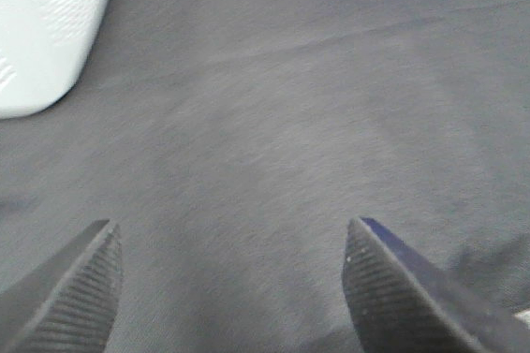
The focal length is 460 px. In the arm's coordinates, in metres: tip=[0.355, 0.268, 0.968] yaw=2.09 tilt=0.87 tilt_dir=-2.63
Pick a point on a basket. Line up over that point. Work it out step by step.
Basket: at (20, 20)
Going straight down, the gripper lands at: (220, 337)
Offset right in the picture ≈ -0.148 m
Offset up in the picture ≈ 0.199 m
Picture right, in the arm's axes = (cos(yaw), sin(yaw)) = (cos(2.09), sin(2.09)) = (-0.496, 0.868)
Picture up, in the arm's axes = (-sin(yaw), cos(yaw)) = (-0.868, -0.496)
Move = offset right × picture right + offset up × picture up = -0.148 × (-0.496, 0.868) + 0.199 × (-0.868, -0.496) = (-0.099, -0.227) m
Goal = tip + move = (0.355, 0.268) + (-0.099, -0.227) = (0.256, 0.041) m
Length of the move = √((-0.099)² + (-0.227)²) = 0.248 m
Lined up before moving (within 0.02 m)? 0.248 ≥ 0.02, so no
